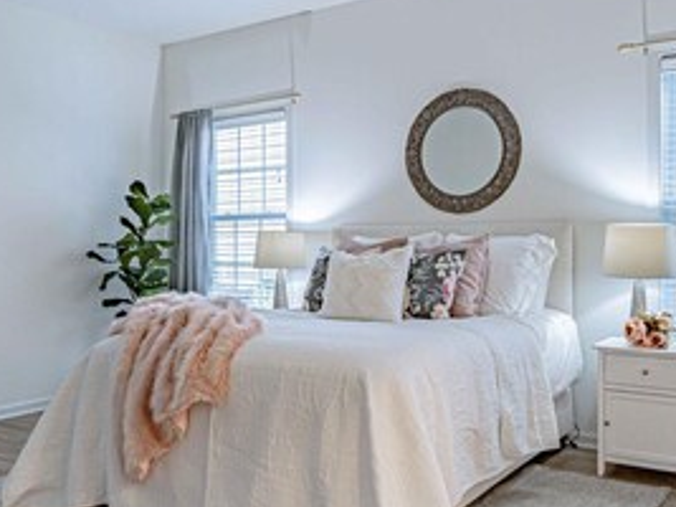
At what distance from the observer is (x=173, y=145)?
19.2ft

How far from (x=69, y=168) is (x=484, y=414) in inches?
144

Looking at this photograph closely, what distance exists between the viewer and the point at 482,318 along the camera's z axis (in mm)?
3472

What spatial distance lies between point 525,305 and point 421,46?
6.09ft

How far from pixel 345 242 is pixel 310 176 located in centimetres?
90

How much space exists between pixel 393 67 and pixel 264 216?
148 centimetres

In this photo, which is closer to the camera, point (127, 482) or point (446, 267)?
point (127, 482)

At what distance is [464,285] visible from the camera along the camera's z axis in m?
3.66

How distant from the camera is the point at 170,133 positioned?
5.93 m

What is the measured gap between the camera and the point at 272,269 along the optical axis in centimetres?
519

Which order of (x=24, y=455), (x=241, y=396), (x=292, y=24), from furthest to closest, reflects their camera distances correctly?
(x=292, y=24) → (x=24, y=455) → (x=241, y=396)

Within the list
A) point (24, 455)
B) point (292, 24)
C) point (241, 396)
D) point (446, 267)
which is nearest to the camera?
point (241, 396)

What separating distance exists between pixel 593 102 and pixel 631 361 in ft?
4.81

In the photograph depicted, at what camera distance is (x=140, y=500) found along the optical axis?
287 centimetres

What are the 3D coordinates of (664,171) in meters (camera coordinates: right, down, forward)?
(1.69, -0.42, 3.79)

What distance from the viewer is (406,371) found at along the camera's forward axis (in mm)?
2446

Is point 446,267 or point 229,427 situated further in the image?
point 446,267

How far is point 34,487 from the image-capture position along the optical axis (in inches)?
120

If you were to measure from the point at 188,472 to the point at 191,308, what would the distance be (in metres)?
0.65

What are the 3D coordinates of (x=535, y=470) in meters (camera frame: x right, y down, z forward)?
(0.97, 1.06, 3.57)

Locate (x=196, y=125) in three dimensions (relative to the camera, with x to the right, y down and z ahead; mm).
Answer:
(-1086, -977, 5582)

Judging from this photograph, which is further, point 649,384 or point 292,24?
point 292,24

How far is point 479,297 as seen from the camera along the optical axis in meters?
3.68
